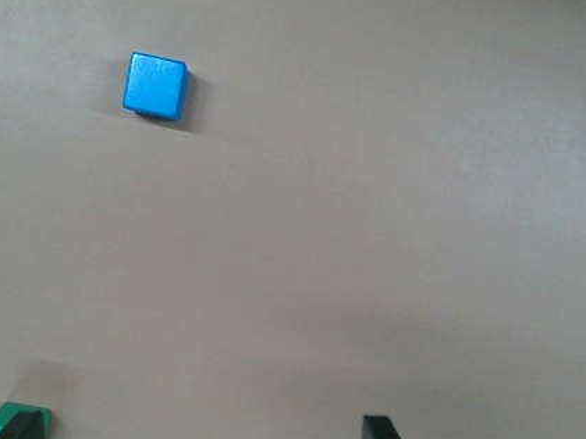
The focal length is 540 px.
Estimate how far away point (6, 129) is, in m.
0.531
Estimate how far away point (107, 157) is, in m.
0.537
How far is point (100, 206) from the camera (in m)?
0.544
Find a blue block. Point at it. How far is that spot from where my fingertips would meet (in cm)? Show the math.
Where the fingertips would meet: at (208, 428), depth: about 16.4 cm
Blue block: at (157, 86), depth: about 48.7 cm
Ahead = object depth - fingertip depth = 48.7 - 16.4 = 32.3 cm
Right of the fingertips: about -6.7 cm
Down from the fingertips: about -19.2 cm
Straight-line distance = sqrt(ahead^2 + right^2 + down^2) = sqrt(32.3^2 + (-6.7)^2 + (-19.2)^2) = 38.2 cm
